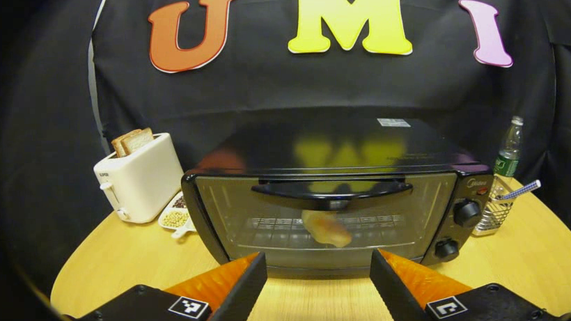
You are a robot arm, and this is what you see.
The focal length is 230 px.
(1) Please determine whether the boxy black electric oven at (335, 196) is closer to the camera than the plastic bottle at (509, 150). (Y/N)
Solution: Y.
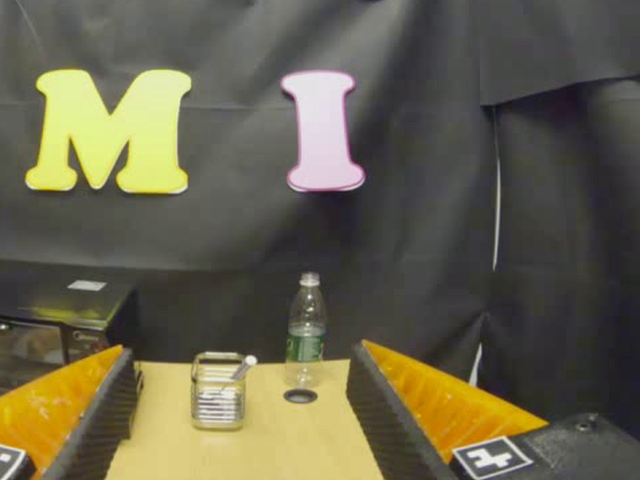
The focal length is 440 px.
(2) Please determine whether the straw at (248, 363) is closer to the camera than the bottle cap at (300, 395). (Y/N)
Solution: Y.
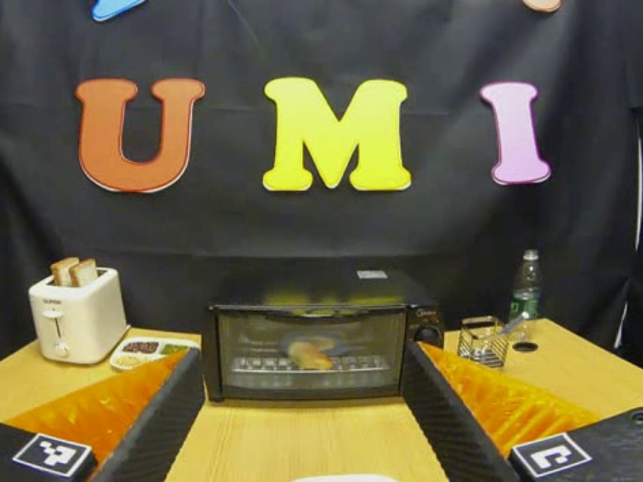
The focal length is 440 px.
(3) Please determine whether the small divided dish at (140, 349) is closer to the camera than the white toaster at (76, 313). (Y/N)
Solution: N.
